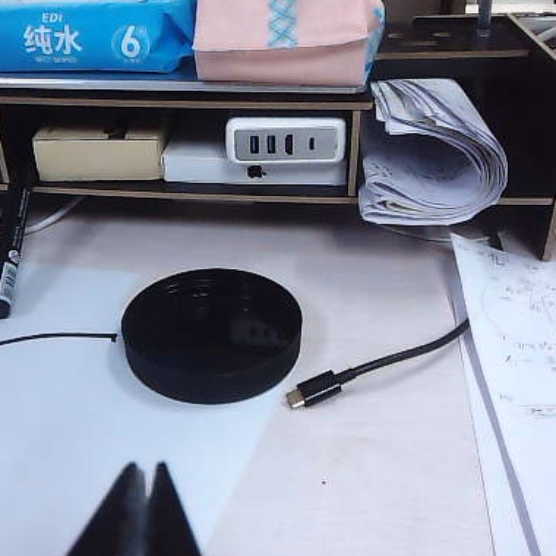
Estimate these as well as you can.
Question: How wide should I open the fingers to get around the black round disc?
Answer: about 9.5 centimetres

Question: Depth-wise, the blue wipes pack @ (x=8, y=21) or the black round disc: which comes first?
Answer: the black round disc

